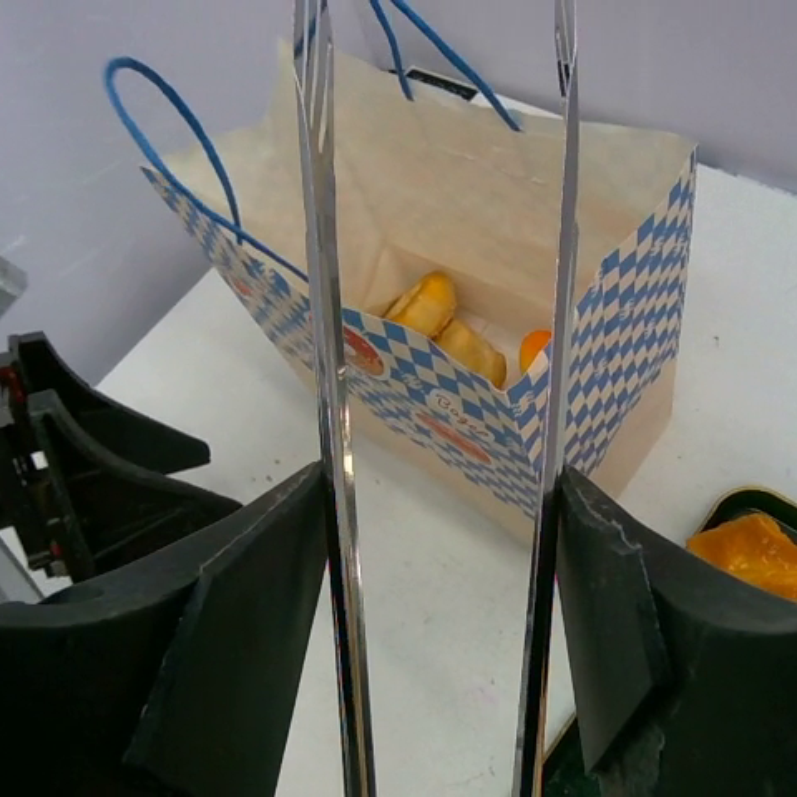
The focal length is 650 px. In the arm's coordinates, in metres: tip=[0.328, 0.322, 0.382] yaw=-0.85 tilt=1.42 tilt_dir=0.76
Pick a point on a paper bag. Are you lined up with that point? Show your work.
Paper bag: at (452, 191)
Where the gripper would land if lowered straight down: (581, 683)
Gap right in the picture ≈ -0.049 m
Gap up in the picture ≈ 0.296 m
Picture right, in the arm's axes = (cos(yaw), sin(yaw)) = (cos(-0.85), sin(-0.85)) = (0.660, -0.751)
Picture up, in the arm's axes = (-sin(yaw), cos(yaw)) = (0.751, 0.660)
Move = gap right · picture right + gap up · picture up = -0.049 · (0.660, -0.751) + 0.296 · (0.751, 0.660) = (0.190, 0.232) m
Target = tip + move = (0.328, 0.322) + (0.190, 0.232) = (0.518, 0.554) m
Length of the move = √(0.190² + 0.232²) = 0.300 m
Lined up (within 0.02 m)? 0.300 ≥ 0.02, so no
